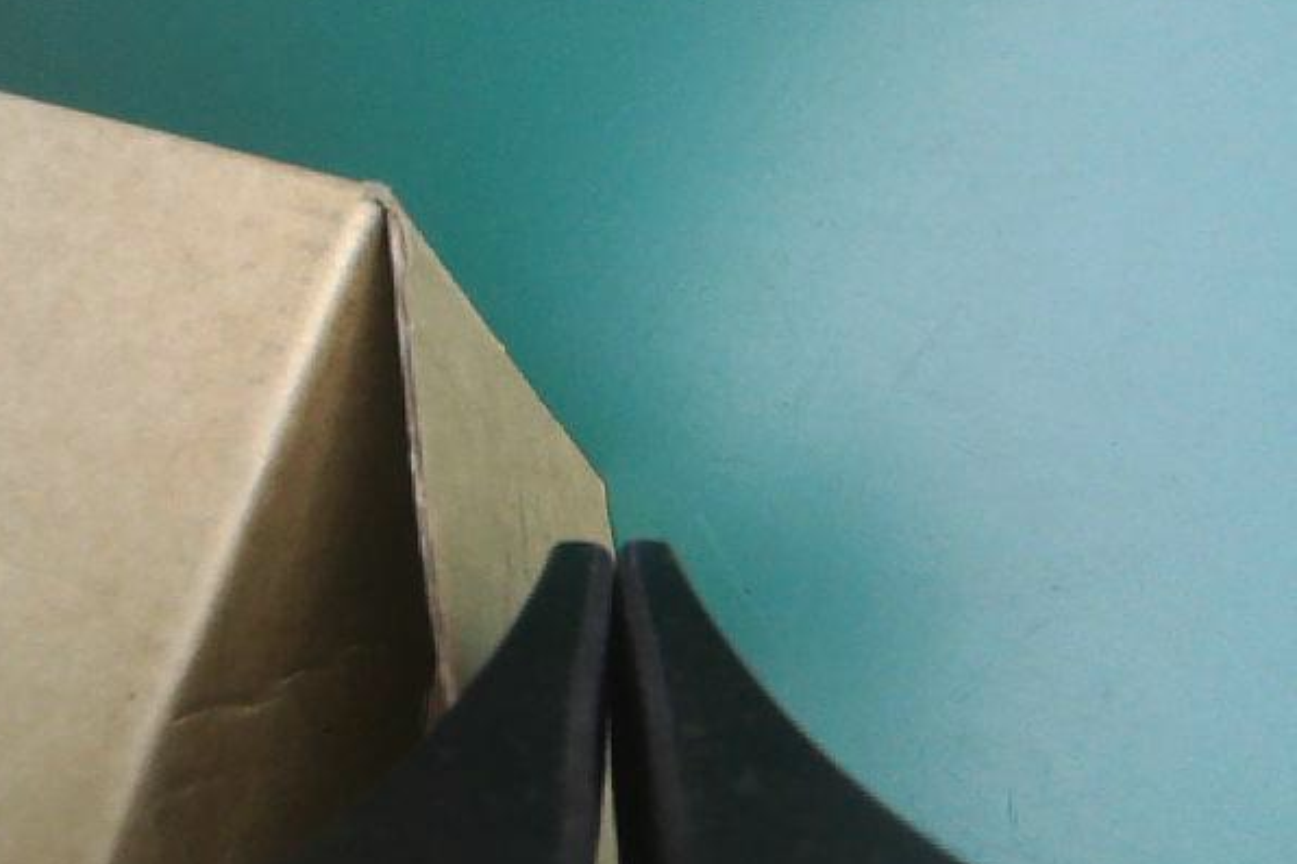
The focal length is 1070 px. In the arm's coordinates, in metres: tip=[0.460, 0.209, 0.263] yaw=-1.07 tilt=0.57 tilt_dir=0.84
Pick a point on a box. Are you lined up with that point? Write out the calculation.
Box: pixel (240, 490)
Going straight down, the gripper lands at: (731, 567)
Offset right in the image: about -0.038 m
Offset up in the image: about 0.014 m
Image right, in the arm's axes = (cos(yaw), sin(yaw)) = (cos(-1.07), sin(-1.07)) = (0.480, -0.877)
Image up, in the arm's axes = (-sin(yaw), cos(yaw)) = (0.877, 0.480)
Move = offset right * image right + offset up * image up = -0.038 * (0.480, -0.877) + 0.014 * (0.877, 0.480) = (-0.006, 0.040) m
Goal = tip + move = (0.460, 0.209) + (-0.006, 0.040) = (0.454, 0.249) m
Distance to move = sqrt((-0.006)^2 + 0.040^2) = 0.040 m
Lined up (within 0.02 m)? 0.040 >= 0.02, so no
